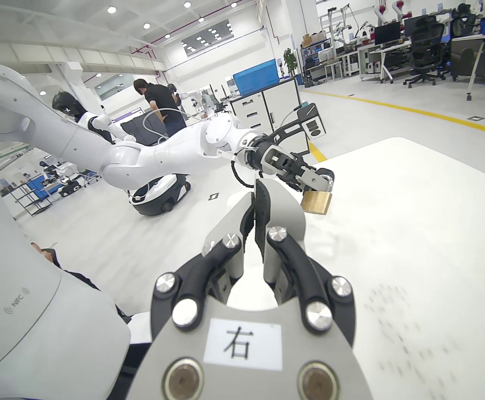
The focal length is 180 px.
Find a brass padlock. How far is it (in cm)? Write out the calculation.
Position in the image: (315, 202)
Edge pixels: (302, 199), (329, 203)
Size in the image = √((329 − 302)² + (203 − 199)²) = 27 px
True size ≈ 4.2 cm
Distance from the camera = focal length × true size ÷ size in the image = 180 × 4.2 ÷ 27 = 28.0 cm
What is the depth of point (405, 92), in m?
3.110
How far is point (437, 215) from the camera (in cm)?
30.0
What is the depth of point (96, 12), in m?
3.406
